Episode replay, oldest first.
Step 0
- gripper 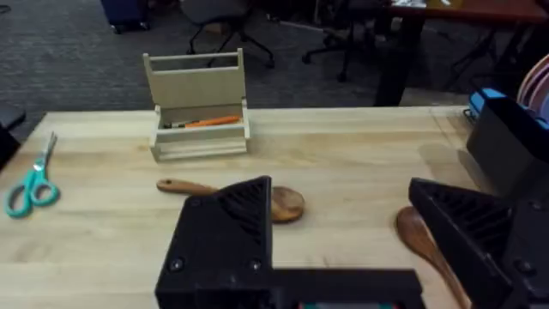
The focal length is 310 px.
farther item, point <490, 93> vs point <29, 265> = point <490, 93>
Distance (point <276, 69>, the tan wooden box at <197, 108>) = 1.799 m
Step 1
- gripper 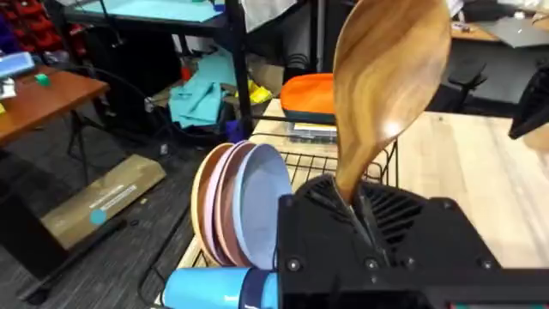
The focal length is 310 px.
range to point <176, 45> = 2.193 m
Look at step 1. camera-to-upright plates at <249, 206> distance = 0.435 m
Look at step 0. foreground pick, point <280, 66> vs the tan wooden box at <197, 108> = the tan wooden box at <197, 108>
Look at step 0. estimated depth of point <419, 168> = 0.556 m
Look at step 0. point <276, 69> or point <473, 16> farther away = point <276, 69>
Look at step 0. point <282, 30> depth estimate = 2.857 m
